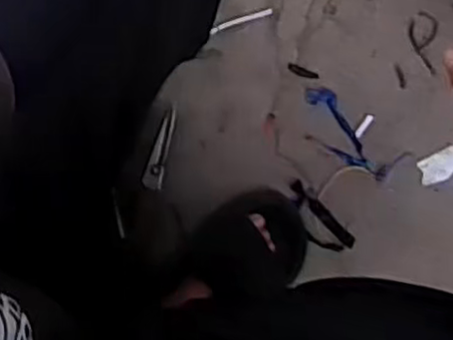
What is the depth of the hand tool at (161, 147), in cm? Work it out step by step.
Edge pixels: (171, 104), (151, 190)
Real size parallel to the image plane ≈ 10.8 cm
Size in pixels = √((171 − 151)² + (190 − 104)²) = 88 px
Focal length ≈ 700 px
Depth = focal length × real size ÷ size in pixels = 700 × 10.8 ÷ 88 = 85.9 cm
